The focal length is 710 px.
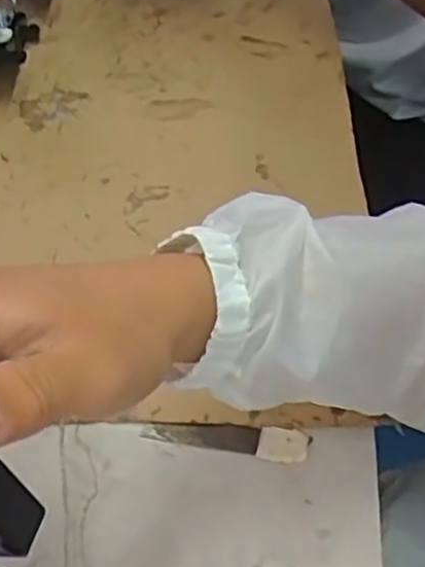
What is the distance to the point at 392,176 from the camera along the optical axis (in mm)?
825

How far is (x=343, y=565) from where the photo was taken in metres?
0.396

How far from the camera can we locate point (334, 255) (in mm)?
315

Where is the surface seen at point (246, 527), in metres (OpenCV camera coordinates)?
(0.019, 0.139, 0.404)

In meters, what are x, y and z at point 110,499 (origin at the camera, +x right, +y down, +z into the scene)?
(-0.060, 0.127, 0.412)

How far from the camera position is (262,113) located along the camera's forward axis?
23.30 inches

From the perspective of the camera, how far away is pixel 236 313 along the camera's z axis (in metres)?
0.286

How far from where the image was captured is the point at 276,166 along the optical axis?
0.556 meters

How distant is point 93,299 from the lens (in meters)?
0.247

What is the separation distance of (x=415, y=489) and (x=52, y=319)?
1.158ft

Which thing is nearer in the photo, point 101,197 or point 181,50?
point 101,197

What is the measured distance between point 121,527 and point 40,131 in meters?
0.334

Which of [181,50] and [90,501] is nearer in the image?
[90,501]

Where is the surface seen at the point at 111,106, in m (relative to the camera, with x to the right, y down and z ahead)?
(-0.086, -0.151, 0.599)

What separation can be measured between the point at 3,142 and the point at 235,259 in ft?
1.137

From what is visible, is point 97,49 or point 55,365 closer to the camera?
point 55,365

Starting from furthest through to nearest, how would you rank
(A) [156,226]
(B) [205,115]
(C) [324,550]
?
(B) [205,115], (A) [156,226], (C) [324,550]

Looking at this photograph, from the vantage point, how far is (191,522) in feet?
1.332

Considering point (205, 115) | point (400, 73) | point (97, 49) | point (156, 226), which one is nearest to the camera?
point (156, 226)

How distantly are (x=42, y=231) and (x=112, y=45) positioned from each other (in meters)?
0.223

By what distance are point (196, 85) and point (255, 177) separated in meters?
0.116

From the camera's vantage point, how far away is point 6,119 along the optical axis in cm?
59.1

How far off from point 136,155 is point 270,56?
0.168m
